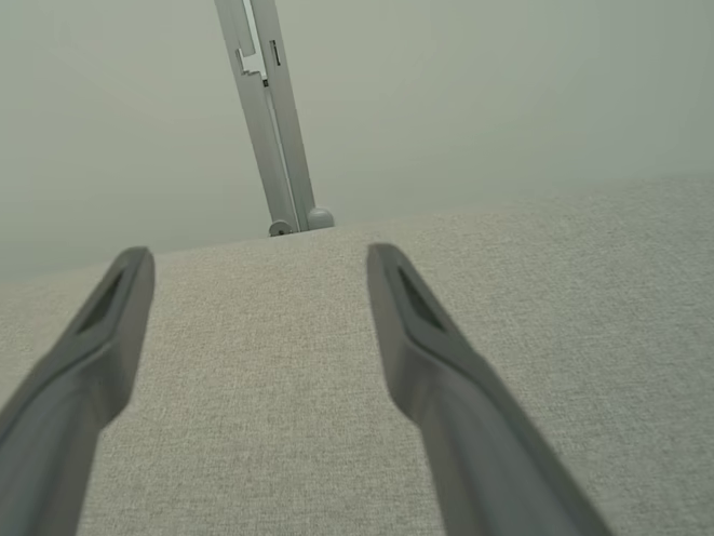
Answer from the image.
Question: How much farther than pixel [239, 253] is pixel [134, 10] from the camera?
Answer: 7.7 cm.

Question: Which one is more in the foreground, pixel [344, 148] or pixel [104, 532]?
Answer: Pixel [104, 532], it seems.

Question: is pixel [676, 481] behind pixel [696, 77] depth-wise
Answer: no

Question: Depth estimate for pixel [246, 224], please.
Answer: About 68.1 cm.

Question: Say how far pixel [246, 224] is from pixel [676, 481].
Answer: Roughly 52.5 cm in a straight line.

